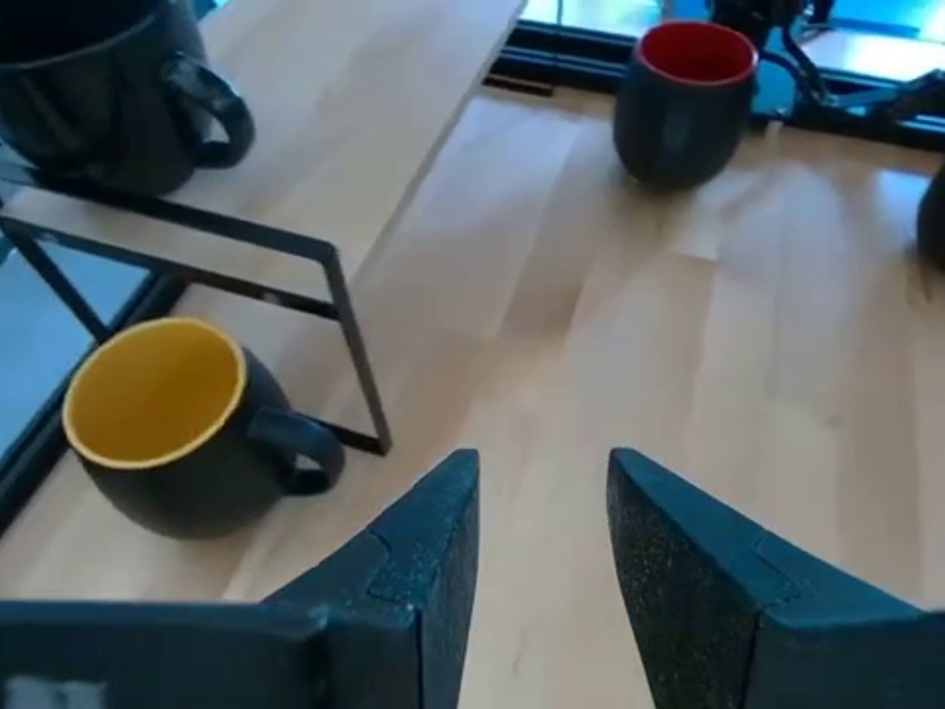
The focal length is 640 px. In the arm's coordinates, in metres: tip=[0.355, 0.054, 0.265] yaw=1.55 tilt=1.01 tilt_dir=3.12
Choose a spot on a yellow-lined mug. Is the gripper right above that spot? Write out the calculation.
Yellow-lined mug: at (172, 422)
Where the gripper would land: below the image
Error right in the image ≈ -0.187 m
Error up in the image ≈ 0.141 m
Image right, in the arm's axes = (cos(yaw), sin(yaw)) = (cos(1.55), sin(1.55)) = (0.021, 1.000)
Image up, in the arm's axes = (-sin(yaw), cos(yaw)) = (-1.000, 0.021)
Move = error right * image right + error up * image up = -0.187 * (0.021, 1.000) + 0.141 * (-1.000, 0.021) = (-0.145, -0.184) m
Target = tip + move = (0.355, 0.054) + (-0.145, -0.184) = (0.210, -0.130) m
Length of the move = sqrt((-0.145)^2 + (-0.184)^2) = 0.234 m
Lined up (within 0.02 m)? 0.234 >= 0.02, so no
